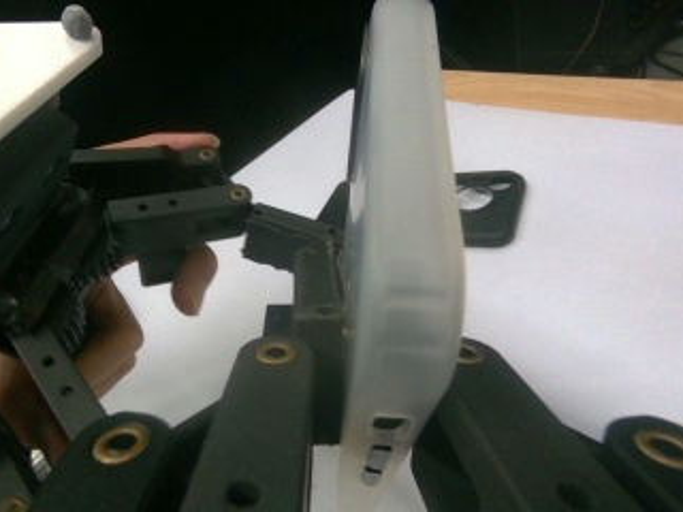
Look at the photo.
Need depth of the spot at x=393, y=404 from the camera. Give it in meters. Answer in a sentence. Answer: The distance from the camera to the spot at x=393, y=404 is 0.066 meters.
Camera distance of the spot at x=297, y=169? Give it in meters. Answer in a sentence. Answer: In camera coordinates, the spot at x=297, y=169 has a depth of 0.510 meters.
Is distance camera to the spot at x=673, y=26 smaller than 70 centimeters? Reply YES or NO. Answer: NO
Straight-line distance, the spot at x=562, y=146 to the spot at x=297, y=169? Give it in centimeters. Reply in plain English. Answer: Straight-line distance, the spot at x=562, y=146 to the spot at x=297, y=169: 25.5 centimeters.
